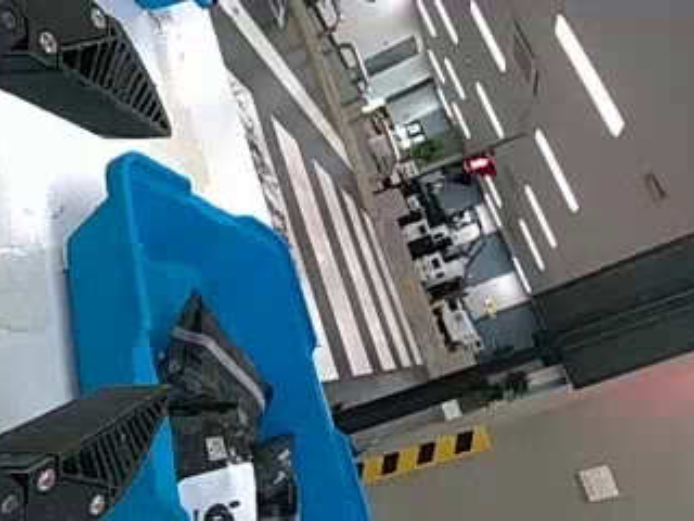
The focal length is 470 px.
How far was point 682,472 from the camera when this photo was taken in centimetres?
196.9

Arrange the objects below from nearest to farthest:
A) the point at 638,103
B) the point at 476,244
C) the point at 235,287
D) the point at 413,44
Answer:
the point at 235,287 < the point at 638,103 < the point at 413,44 < the point at 476,244

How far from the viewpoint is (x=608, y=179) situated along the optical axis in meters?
4.951

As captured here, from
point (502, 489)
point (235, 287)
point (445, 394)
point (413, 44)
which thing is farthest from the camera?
point (413, 44)

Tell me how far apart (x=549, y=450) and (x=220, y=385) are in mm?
2197

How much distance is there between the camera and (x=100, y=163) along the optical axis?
0.377 m

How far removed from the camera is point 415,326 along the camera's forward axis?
282.18 inches

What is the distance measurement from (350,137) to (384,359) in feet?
13.486

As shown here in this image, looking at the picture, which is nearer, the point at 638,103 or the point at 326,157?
the point at 638,103

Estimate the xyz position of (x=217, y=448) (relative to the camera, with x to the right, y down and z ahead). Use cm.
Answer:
(-8.1, 11.8, 29.4)

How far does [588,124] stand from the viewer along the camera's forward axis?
482.1 cm

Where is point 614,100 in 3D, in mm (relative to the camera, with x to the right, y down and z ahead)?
(2323, -1386, 4088)

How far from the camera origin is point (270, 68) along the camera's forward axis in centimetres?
464.2

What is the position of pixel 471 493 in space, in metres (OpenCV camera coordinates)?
(0.580, 1.087, 2.198)

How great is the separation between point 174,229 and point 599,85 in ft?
15.680

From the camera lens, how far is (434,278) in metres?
9.394

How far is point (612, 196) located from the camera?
5.007 metres

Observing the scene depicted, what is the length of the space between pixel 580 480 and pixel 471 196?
7456 mm

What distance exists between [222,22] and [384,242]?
4391 mm

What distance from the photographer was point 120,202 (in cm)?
26.4

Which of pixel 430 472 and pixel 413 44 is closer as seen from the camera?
pixel 430 472

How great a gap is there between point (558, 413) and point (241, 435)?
7.177 feet

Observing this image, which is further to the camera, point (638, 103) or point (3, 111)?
point (638, 103)
